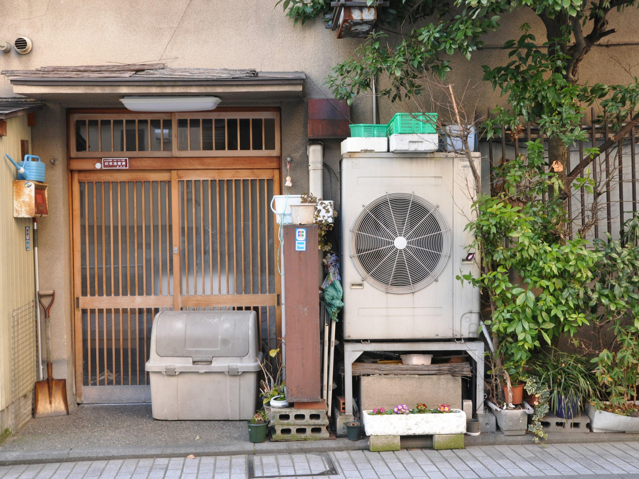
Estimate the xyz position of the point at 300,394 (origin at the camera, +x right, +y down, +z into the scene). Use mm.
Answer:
(-187, 1558, 5450)

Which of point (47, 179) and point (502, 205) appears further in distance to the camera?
point (47, 179)

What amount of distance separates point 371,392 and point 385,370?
269 mm

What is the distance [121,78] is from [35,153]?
5.25 feet

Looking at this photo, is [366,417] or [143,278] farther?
[143,278]

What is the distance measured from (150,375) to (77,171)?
2.62m

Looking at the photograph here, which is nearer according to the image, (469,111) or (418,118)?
(418,118)

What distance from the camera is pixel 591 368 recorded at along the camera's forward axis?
587 cm

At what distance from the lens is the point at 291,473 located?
4879 mm

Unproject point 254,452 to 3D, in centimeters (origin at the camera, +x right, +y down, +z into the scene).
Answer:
(-64, 210, 532)

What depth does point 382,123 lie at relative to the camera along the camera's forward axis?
658cm

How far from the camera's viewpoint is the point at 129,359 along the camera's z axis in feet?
21.8

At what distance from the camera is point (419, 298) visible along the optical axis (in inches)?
222

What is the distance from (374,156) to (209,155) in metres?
2.14

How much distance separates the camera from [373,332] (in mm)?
5607

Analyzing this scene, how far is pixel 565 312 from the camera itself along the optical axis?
5278 millimetres

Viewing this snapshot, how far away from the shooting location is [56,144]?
6326 millimetres

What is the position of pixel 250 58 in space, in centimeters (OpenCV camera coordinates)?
(-82, -216, 644)

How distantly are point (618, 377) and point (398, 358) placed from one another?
2.18 metres

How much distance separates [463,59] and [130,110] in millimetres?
4000

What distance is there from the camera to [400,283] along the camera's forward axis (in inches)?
221
